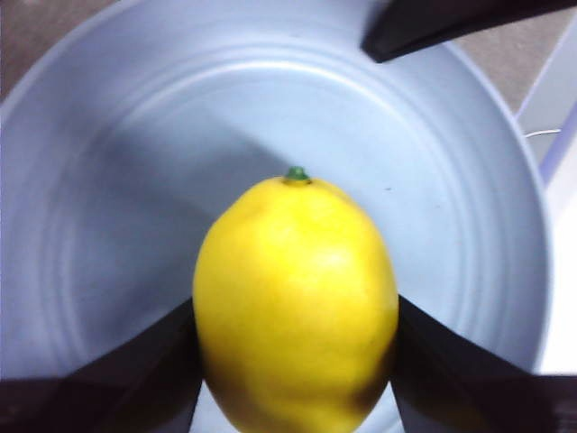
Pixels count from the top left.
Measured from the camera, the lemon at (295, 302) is 9 centimeters away.
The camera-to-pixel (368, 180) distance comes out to 19 centimeters.
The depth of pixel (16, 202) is 15 centimeters.
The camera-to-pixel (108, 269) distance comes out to 16 centimeters.
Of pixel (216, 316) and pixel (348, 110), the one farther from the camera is pixel (348, 110).
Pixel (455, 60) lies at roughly 21 centimeters from the camera.
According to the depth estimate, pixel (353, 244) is 10 centimeters from the camera.
